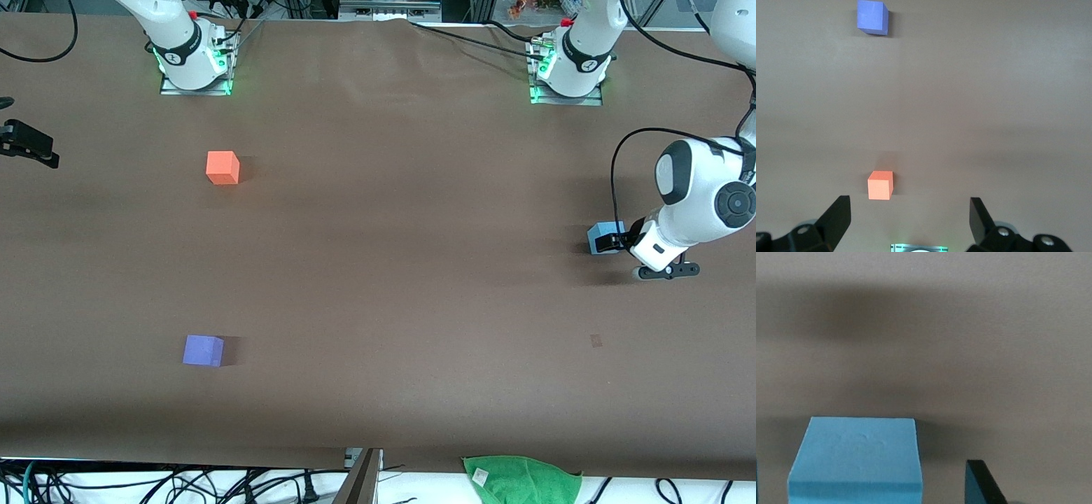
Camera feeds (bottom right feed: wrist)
### What side-to-side motion aligns the claw with the blue block seen at [855, 484]? Answer in cm.
left by 0.2

### How far away does the blue block seen at [855, 484] sit from the point where this was shot? Answer in cm. Digits only.
14.6

